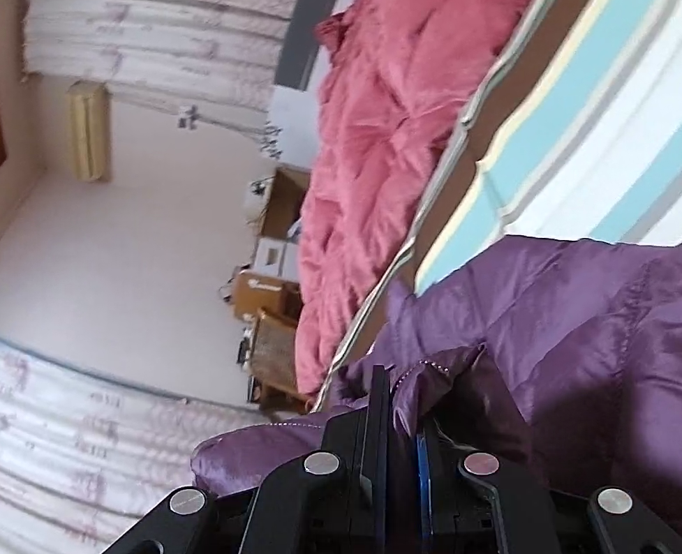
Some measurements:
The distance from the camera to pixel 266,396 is 2.100 metres.
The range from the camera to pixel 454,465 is 0.079 metres.
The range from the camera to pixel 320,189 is 1.036 metres.
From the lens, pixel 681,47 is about 0.119 metres away.
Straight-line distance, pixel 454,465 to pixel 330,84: 1.675 metres.
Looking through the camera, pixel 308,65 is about 2.117 metres away.
